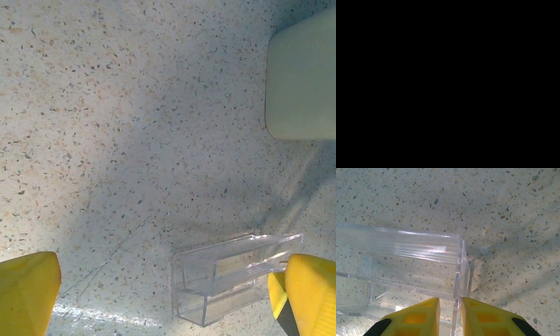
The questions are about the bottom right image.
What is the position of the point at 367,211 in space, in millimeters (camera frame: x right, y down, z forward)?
(-87, -45, 146)

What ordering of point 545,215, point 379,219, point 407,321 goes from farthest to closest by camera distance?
point 379,219 → point 545,215 → point 407,321

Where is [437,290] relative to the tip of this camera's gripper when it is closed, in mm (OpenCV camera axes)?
(-12, 1, 39)

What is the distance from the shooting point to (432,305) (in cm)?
7.7

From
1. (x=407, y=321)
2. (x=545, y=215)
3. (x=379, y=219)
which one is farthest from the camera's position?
(x=379, y=219)

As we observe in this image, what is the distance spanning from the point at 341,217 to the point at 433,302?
15.3 centimetres

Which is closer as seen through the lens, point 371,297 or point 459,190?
point 459,190

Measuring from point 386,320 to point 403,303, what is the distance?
0.08m

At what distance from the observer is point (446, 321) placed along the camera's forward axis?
0.13 m

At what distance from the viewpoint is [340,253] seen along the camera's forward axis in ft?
0.51

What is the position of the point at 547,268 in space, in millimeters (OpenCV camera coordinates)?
(81, 12, 110)

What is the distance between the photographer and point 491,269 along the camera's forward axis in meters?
0.12

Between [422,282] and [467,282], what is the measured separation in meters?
0.04

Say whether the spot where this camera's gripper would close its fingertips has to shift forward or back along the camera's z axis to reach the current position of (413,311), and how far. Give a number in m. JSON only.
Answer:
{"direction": "back", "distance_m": 0.022}

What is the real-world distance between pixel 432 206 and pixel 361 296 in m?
0.12

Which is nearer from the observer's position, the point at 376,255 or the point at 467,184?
the point at 467,184

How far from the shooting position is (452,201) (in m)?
0.13

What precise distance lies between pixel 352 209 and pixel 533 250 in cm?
18.7

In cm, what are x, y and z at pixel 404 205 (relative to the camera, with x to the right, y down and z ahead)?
(-4.4, -4.8, 13.7)

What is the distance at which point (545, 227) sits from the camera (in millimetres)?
110

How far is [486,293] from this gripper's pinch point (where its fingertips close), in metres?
0.04

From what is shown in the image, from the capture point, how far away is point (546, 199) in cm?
10.9

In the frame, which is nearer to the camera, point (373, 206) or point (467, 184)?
point (467, 184)

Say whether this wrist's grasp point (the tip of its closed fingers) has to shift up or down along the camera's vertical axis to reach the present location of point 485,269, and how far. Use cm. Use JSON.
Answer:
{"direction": "up", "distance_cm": 2.0}

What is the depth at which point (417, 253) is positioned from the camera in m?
0.13

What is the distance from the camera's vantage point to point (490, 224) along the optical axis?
0.391ft

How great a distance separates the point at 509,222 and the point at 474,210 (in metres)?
0.03
